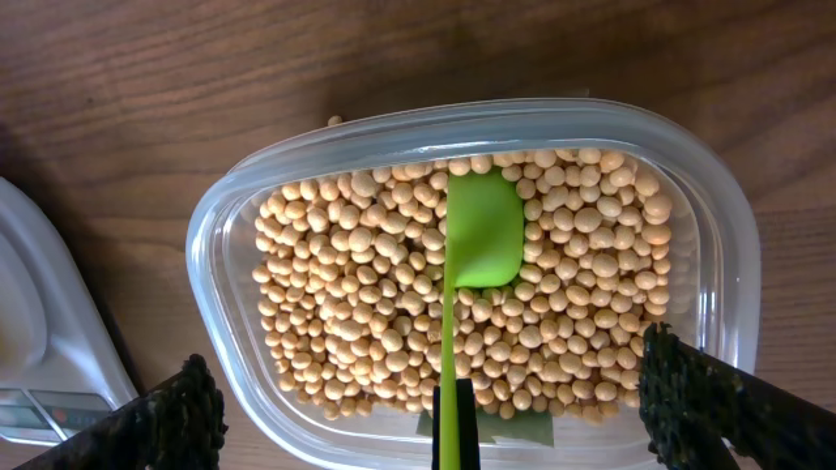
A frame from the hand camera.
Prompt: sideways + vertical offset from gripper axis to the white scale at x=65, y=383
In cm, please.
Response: Left: 22.5 cm, then down: 12.9 cm

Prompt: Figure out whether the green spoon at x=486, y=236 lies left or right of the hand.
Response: Right

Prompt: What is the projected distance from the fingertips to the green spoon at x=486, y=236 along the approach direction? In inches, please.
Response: Approximately 1.9 in

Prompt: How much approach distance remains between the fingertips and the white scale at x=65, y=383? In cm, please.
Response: Approximately 13.2 cm

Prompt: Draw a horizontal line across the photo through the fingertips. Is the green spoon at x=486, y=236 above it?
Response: Yes

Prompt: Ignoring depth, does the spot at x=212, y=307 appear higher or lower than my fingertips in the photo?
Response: Higher

